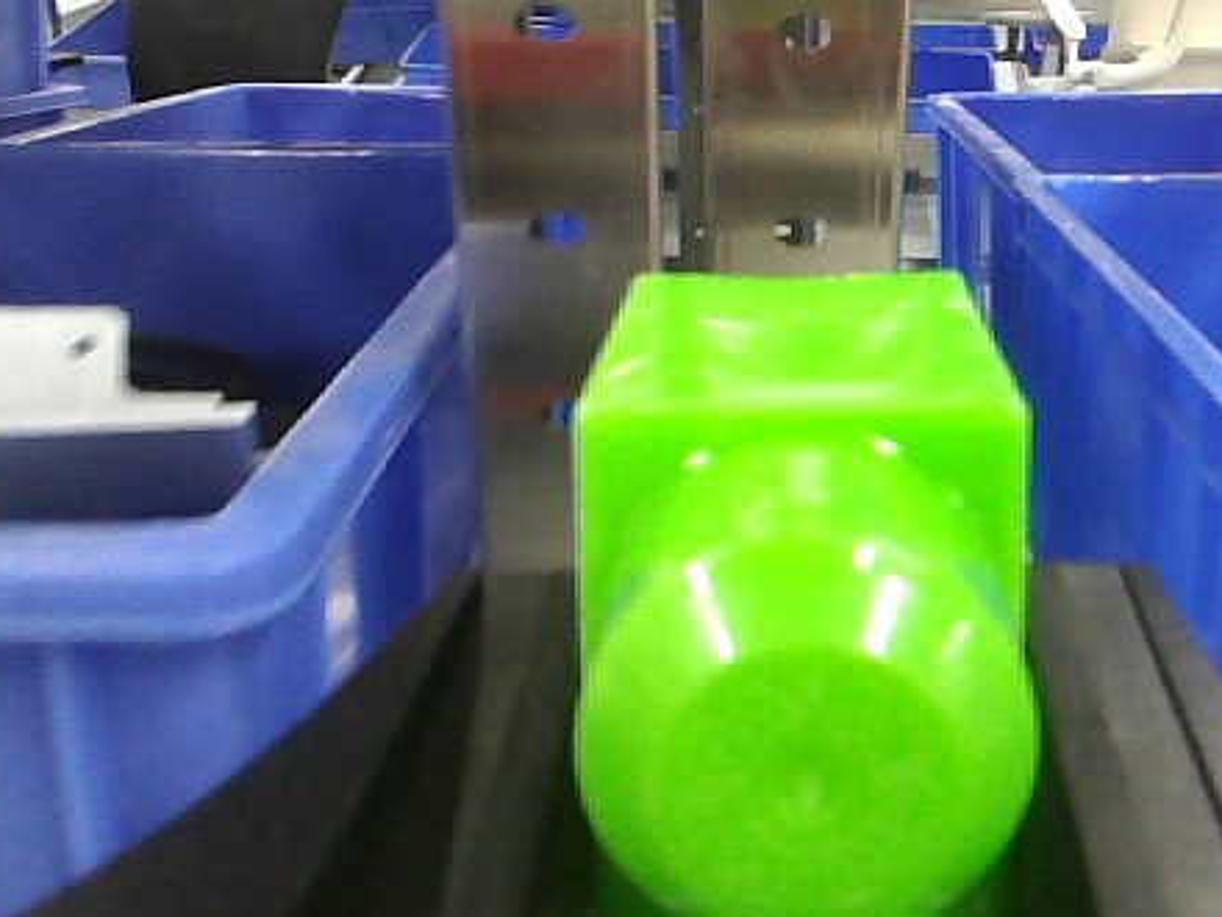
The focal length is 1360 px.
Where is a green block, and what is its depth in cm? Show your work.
Position in the image: (812, 712)
Edge pixels: (584, 634), (1020, 634)
Apparent span = 1020 − 584 = 436 px
True span ≈ 2.9 cm
Distance from the camera = focal length × true span ÷ apparent span = 1360 × 2.9 ÷ 436 = 9.0 cm
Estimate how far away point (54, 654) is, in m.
0.250
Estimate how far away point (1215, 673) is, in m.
0.097
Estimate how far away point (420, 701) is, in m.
0.094
